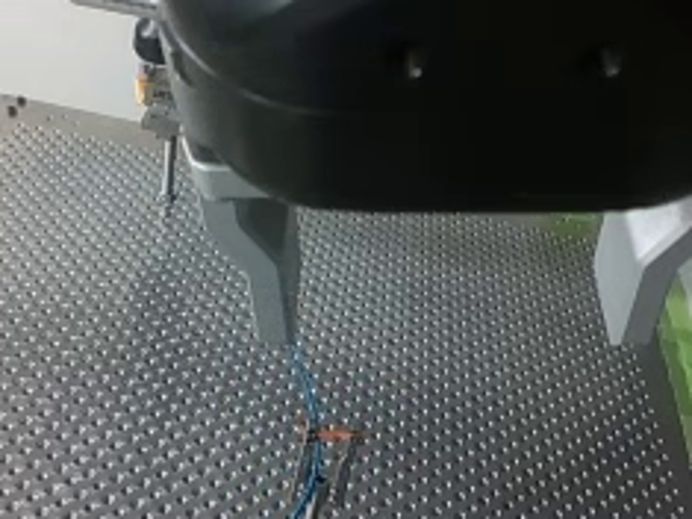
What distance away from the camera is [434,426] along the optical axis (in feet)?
2.51

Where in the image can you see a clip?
[328,434]

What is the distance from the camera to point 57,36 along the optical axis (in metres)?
1.58

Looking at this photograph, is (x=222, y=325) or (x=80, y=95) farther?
(x=80, y=95)

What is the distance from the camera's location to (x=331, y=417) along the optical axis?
2.469 feet

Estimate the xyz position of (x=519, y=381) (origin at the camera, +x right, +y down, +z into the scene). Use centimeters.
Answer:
(16.4, 11.6, 83.6)

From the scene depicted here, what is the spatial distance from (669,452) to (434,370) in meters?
0.22

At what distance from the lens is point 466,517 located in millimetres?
687

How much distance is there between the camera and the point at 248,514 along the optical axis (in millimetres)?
656

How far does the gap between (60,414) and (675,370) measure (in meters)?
0.59

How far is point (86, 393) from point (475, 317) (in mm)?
390

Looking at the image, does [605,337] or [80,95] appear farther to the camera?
[80,95]

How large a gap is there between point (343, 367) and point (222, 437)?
14.4 centimetres

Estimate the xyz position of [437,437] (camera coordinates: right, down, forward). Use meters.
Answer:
(0.078, 0.152, 0.754)

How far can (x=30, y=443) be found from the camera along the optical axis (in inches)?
26.59

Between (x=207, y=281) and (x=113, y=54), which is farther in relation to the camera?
(x=113, y=54)

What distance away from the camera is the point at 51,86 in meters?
1.64

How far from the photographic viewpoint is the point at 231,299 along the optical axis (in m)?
0.86
